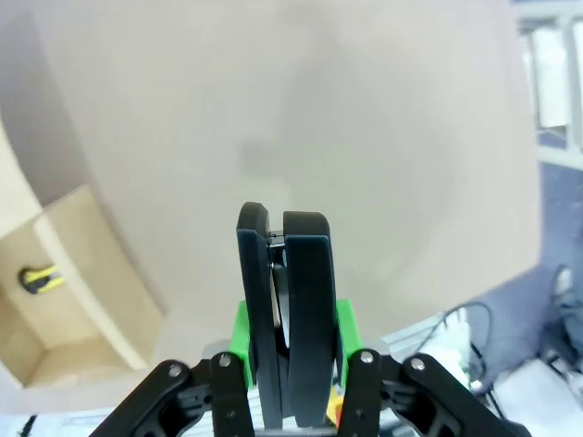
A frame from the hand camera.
(1) How far is the spot at pixel [392, 73] from the stapler @ [301, 274] (mm)?
Solution: Approximately 249 mm
(2) How far is the spot at pixel [570, 306] from the spot at pixel [69, 27] (mm)?
Solution: Approximately 2662 mm
(3) How far is the spot at pixel [231, 384] from the spot at pixel [145, 204] (mm)?
Solution: Approximately 268 mm
(4) How far is the spot at pixel [521, 39] from the spot at pixel [77, 390] (mm)?
Solution: Approximately 792 mm
(5) Estimate the distance between the camera and the spot at pixel [392, 73]. (in mm)
Solution: Approximately 290 mm
(6) Looking from the camera, how much further away is the spot at pixel [570, 306] than the stapler @ [301, 274] (mm)?
Solution: Approximately 1533 mm
(7) In this photo, does the spot at pixel [77, 390] lie less than 200 mm from the point the shot was taken from?
Solution: No
(8) how far away is the spot at pixel [69, 27] from the camera in this shot
(in mm)
Solution: Approximately 237 mm
